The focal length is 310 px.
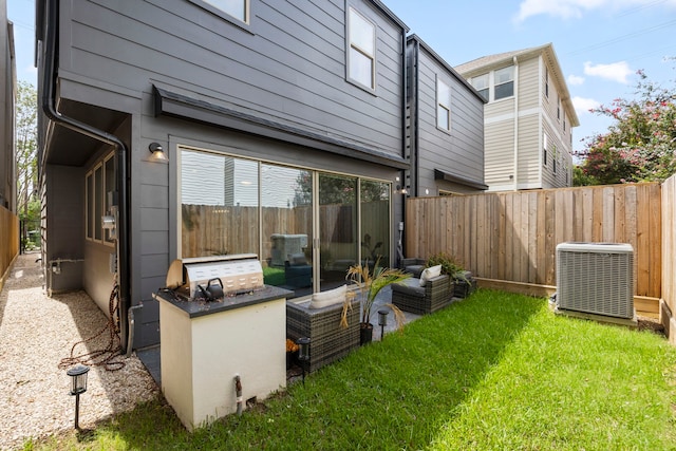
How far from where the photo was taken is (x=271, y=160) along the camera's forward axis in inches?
173

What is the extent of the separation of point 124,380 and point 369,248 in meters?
4.49

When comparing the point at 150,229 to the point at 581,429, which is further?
the point at 150,229

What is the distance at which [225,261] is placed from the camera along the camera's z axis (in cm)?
259

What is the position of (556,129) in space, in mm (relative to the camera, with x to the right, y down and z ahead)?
(9621, -4240, 13789)

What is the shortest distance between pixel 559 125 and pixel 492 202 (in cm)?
1209

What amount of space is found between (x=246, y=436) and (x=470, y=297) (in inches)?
177

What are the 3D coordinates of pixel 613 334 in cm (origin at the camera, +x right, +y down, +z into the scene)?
(322, 127, 366)

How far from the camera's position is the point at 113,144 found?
3143mm

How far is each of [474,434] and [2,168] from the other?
12176 mm

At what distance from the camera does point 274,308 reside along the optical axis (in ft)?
8.29

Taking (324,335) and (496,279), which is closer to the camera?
(324,335)

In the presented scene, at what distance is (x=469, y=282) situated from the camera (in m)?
5.37

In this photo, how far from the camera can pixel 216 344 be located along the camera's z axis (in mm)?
2180

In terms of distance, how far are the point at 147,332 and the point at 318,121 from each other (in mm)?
3809

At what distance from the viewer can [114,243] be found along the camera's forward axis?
379 cm

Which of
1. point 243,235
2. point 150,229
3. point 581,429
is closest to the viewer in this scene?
point 581,429

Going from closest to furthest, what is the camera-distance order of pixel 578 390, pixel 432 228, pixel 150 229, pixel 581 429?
pixel 581 429 → pixel 578 390 → pixel 150 229 → pixel 432 228

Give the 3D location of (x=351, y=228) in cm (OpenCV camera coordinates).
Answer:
(25, 6, 591)

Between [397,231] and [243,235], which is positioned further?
[397,231]

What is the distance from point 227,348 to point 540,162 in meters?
12.8

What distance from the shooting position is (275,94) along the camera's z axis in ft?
14.8

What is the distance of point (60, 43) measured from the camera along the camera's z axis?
278 cm
